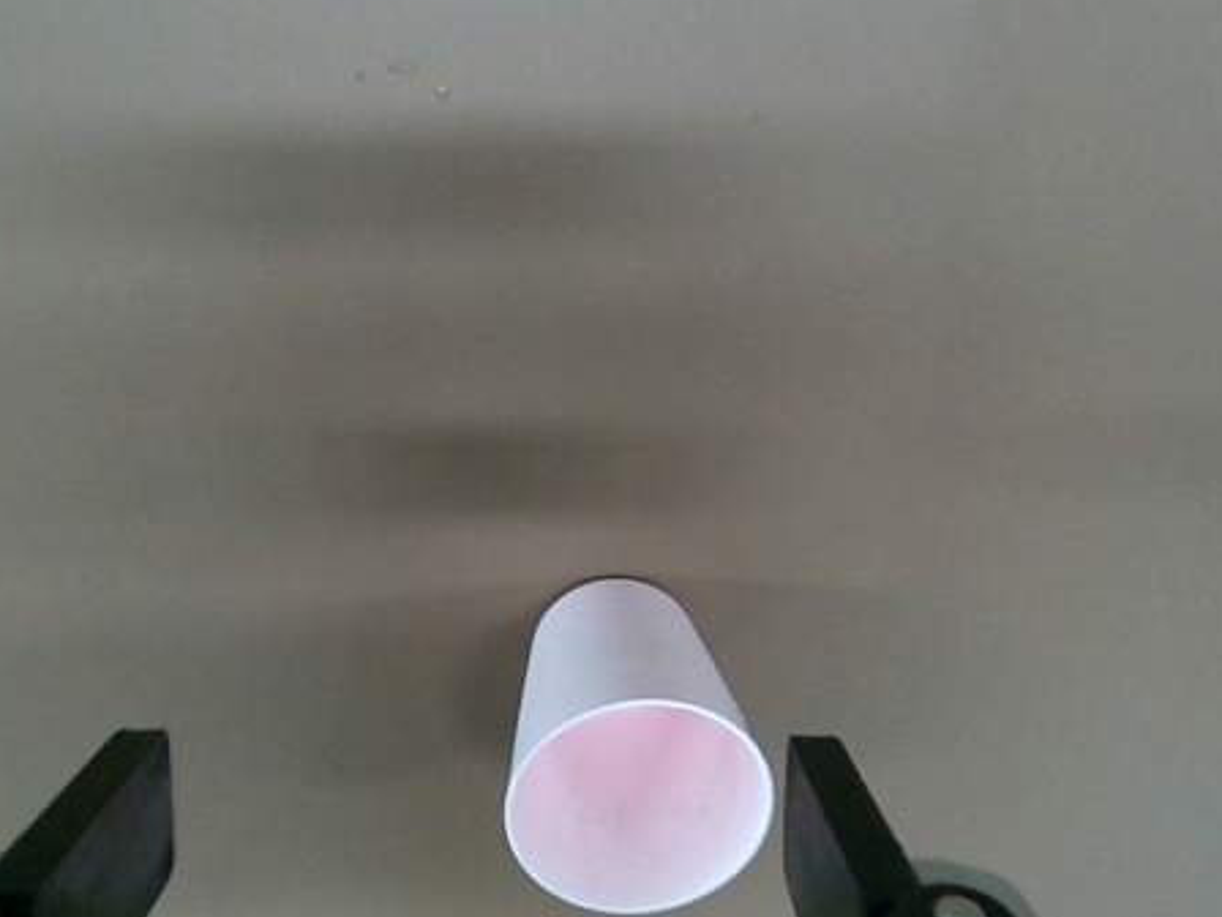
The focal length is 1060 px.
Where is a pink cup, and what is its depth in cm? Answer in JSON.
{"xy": [664, 732], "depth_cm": 36.5}
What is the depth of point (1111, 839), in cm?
41.7
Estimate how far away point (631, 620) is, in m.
0.336
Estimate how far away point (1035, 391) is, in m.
0.349
